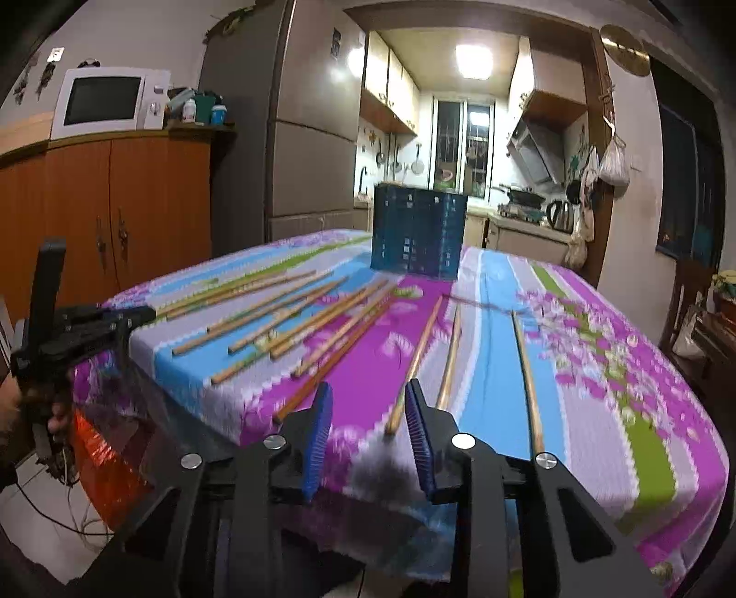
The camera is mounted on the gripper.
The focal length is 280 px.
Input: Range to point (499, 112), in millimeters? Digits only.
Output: 2548
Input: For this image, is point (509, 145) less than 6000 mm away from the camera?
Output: Yes.
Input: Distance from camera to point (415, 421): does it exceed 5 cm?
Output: Yes.
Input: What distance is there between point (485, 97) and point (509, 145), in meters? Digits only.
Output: 0.781
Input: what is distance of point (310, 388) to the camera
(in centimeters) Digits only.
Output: 17.7
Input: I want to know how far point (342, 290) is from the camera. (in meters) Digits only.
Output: 0.358
